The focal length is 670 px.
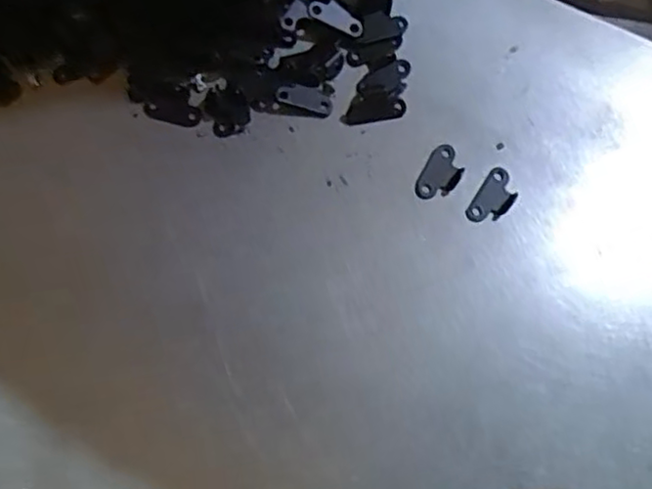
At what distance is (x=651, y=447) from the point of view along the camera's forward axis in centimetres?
30.7

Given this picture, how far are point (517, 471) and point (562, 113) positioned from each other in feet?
0.57

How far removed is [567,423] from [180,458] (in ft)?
0.57

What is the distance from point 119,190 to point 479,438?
0.681 ft

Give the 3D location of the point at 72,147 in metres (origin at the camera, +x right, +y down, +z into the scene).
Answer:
(-0.129, -0.050, 0.334)

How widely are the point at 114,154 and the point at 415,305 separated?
0.547ft

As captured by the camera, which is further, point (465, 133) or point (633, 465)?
point (465, 133)

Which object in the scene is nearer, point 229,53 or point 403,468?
point 403,468

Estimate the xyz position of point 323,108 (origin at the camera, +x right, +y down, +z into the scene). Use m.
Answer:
(-0.002, -0.068, 0.336)

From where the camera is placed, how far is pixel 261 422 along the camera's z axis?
0.988ft

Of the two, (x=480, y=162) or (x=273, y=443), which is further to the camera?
(x=480, y=162)

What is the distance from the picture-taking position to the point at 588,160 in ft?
1.10

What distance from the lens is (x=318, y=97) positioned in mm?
336

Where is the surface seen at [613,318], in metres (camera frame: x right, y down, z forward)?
(0.133, 0.034, 0.319)

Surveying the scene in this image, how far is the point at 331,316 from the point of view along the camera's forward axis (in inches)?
12.36

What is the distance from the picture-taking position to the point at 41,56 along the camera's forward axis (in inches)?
13.17

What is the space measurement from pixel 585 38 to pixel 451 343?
0.17 metres

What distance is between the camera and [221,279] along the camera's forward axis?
0.32 m

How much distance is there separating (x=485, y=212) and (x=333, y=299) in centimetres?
8.4

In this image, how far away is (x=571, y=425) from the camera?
307mm

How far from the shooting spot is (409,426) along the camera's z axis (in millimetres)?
303
